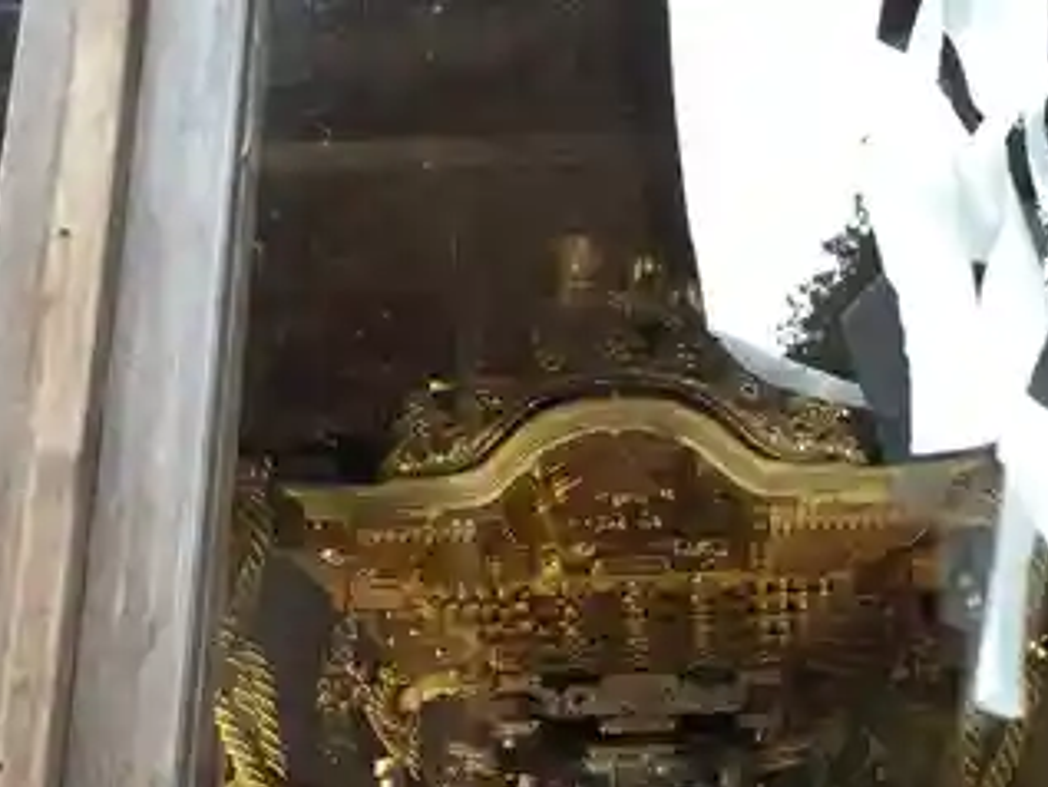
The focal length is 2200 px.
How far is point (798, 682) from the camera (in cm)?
482.2
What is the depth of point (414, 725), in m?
4.86
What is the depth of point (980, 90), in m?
2.24
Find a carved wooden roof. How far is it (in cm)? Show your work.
Position in the image: (629, 557)
Opposite edges: (305, 557), (986, 517)
Span in the image = √((986 − 305)² + (557 − 517)²) = 682 px
Actual span ≈ 138.2 cm
Depth = focal length × actual span / span in the image = 2200 × 138.2 / 682 = 445.8 cm
